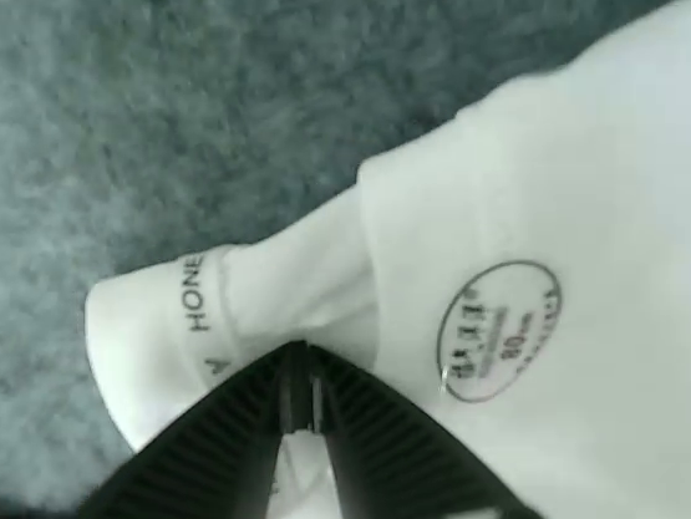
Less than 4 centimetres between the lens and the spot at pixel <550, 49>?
No.

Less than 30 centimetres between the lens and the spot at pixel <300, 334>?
Yes.

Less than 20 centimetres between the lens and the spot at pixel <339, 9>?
Yes.

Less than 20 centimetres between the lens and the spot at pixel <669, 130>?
Yes.

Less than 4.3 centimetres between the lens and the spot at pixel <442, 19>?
No.

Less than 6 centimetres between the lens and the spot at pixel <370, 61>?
No.

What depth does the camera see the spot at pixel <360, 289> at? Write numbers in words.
Eleven centimetres.

